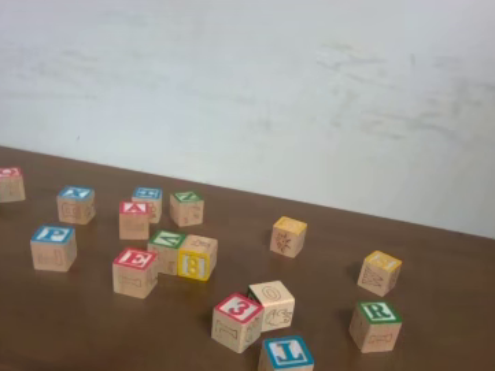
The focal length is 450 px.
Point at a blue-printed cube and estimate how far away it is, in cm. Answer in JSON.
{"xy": [55, 242], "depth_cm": 39.6}
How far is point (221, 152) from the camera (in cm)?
61.6
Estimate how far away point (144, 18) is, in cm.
54.7
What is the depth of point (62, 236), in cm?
40.7
